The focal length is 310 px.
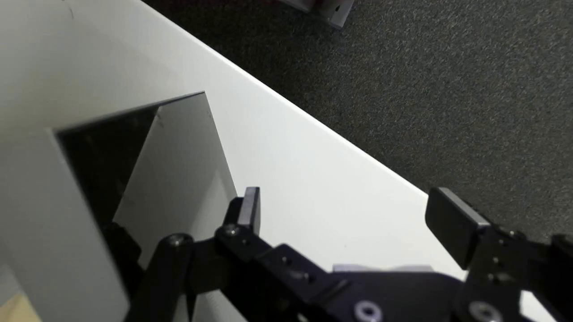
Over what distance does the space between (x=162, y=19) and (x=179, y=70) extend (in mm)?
49

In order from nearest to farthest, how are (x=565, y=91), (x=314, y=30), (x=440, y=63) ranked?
(x=314, y=30)
(x=440, y=63)
(x=565, y=91)

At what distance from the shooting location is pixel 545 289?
11.2 centimetres

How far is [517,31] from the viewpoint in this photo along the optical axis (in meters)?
1.24

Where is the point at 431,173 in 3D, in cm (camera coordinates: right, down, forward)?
(67.4, 5.9, 137.9)

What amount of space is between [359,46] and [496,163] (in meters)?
0.84

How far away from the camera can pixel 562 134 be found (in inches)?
54.68

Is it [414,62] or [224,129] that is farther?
[414,62]

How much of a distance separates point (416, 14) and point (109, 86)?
1.22 meters

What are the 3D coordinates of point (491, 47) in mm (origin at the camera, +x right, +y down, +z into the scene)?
(851, -460, 1247)

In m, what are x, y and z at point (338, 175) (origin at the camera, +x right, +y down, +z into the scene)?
(0.067, 0.017, 0.360)

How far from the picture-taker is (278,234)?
372 millimetres

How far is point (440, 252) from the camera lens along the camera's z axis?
40.0 centimetres

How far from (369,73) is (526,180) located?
935 mm

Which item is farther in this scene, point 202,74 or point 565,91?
point 565,91

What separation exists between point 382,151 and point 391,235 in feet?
3.26

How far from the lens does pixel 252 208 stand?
135mm

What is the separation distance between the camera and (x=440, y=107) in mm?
1297

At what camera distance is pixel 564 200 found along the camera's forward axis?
1.49 metres

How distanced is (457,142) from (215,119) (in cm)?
132.3

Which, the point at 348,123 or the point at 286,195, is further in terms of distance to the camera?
the point at 348,123

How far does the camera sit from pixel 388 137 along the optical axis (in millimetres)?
1311

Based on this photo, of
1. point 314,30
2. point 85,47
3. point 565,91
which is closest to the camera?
point 85,47
